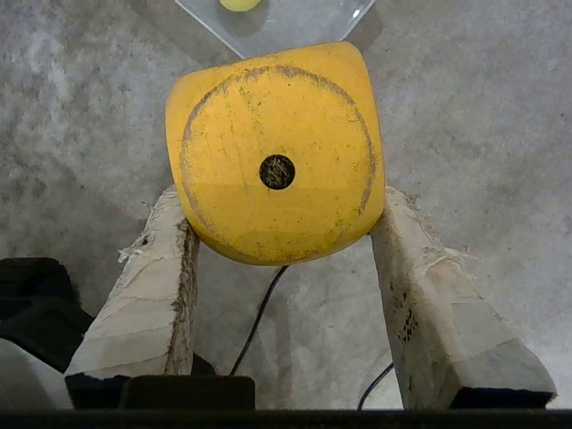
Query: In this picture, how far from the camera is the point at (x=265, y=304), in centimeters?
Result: 54 cm
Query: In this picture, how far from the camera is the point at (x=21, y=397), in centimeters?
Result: 29 cm
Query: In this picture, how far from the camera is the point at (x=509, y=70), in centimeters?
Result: 50 cm
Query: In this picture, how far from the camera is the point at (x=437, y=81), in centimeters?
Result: 50 cm
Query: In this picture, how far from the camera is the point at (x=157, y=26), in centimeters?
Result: 48 cm
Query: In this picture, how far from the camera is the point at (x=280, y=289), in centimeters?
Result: 54 cm
